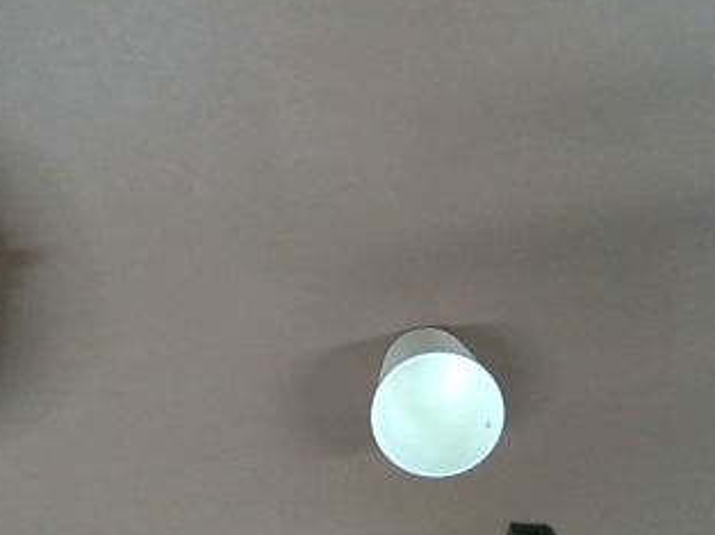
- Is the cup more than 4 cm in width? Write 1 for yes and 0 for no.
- 1
